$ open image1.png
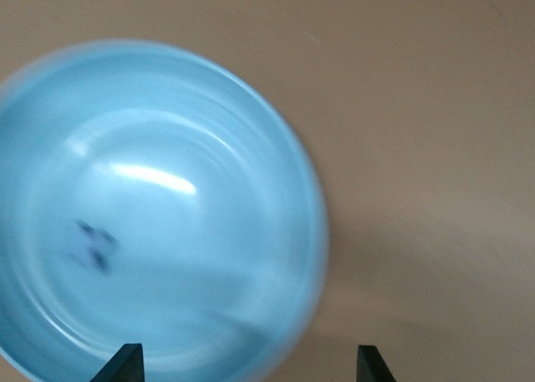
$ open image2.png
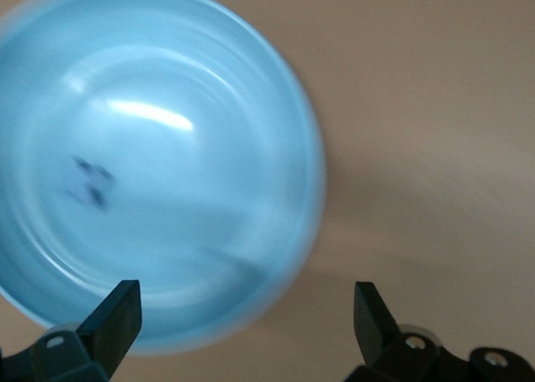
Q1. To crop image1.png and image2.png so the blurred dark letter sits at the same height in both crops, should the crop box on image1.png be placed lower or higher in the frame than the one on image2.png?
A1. lower

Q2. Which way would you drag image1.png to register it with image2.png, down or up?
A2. up

